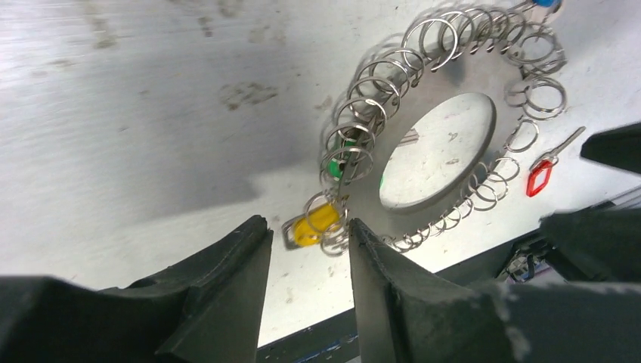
> If the photo is flipped horizontally, on which side of the yellow tag at <323, 215> would the red tag at <540, 175> appear: left or right?
Left.
> If the gripper must move toward the red tag at <540, 175>, should it shift right or left in the camera image?
Right.
> Switching sharp focus from the yellow tag at <323, 215> to the red tag at <540, 175>, should the focus distance move farther or nearer?
Farther.
